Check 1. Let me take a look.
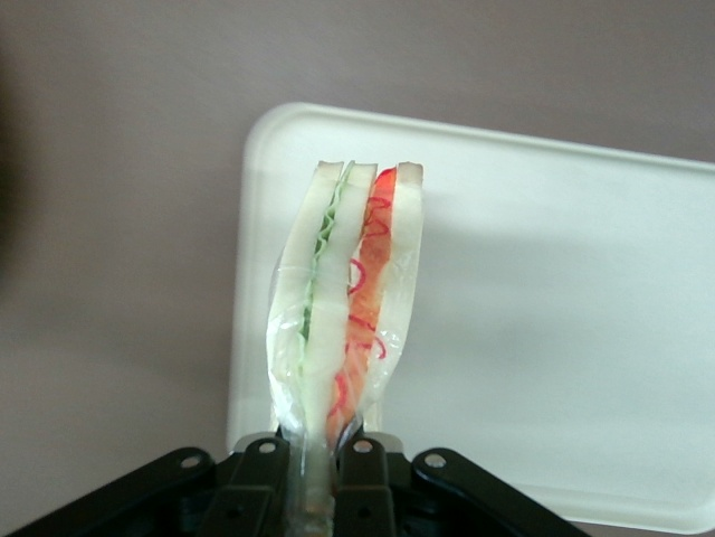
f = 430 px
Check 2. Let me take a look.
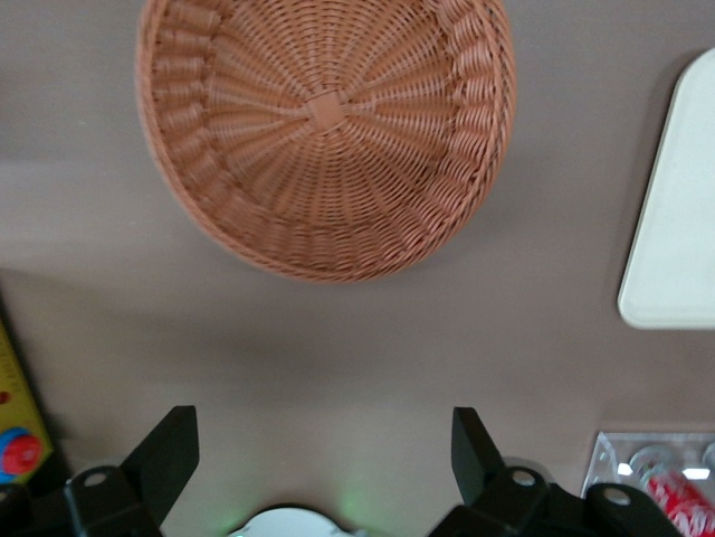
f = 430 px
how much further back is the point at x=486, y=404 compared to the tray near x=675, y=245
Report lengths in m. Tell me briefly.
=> 0.094 m, approximately.
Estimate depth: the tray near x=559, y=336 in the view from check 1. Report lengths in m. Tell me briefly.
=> 0.293 m from the camera.
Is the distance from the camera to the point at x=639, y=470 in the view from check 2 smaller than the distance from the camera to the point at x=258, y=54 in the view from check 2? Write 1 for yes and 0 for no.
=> 0
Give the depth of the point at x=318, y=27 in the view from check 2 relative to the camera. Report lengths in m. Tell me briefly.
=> About 0.347 m from the camera.
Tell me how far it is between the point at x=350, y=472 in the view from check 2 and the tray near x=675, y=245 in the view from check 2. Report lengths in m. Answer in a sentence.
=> That's roughly 0.463 m.
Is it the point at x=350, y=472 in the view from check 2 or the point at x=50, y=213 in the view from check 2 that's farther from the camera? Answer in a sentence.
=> My answer is the point at x=350, y=472 in the view from check 2.
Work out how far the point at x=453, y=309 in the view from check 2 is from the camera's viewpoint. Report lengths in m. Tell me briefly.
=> 0.467 m, roughly.
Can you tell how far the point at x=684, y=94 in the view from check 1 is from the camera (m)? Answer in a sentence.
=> The camera is 0.252 m from the point at x=684, y=94 in the view from check 1.
